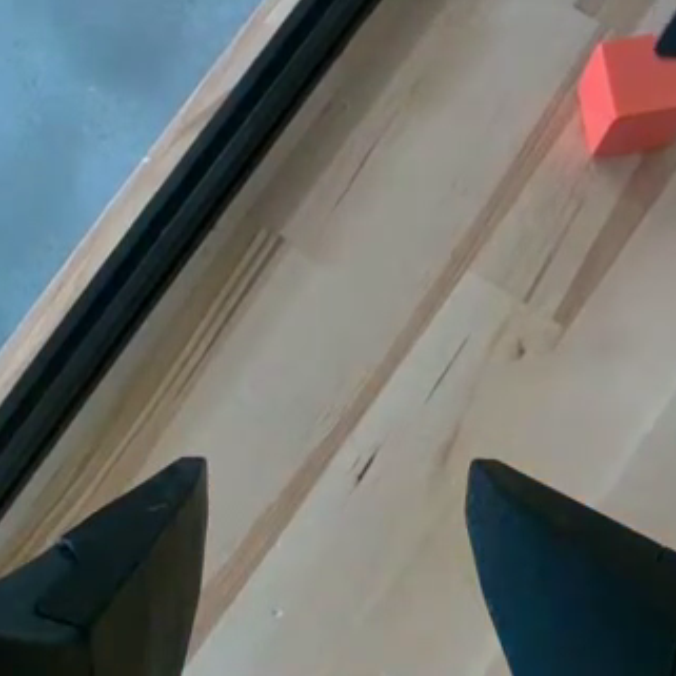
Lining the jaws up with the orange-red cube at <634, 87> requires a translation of 113 mm to the right and 69 mm up.
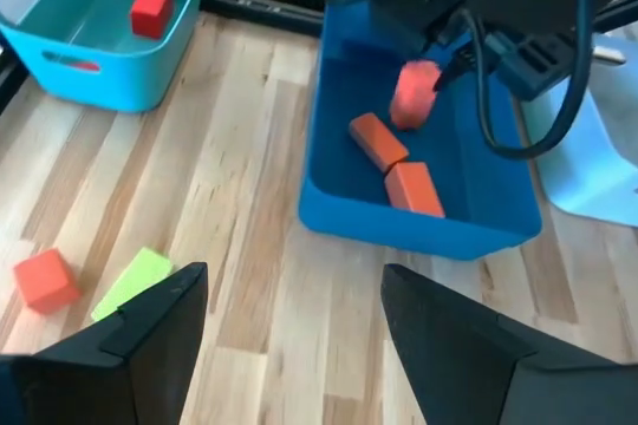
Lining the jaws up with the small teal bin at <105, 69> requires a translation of 142 mm to the left and 62 mm up.
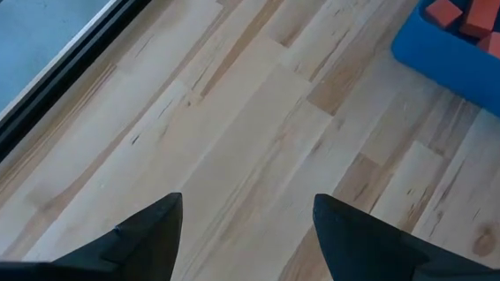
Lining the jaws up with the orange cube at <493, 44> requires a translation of 283 mm to the right and 66 mm up.
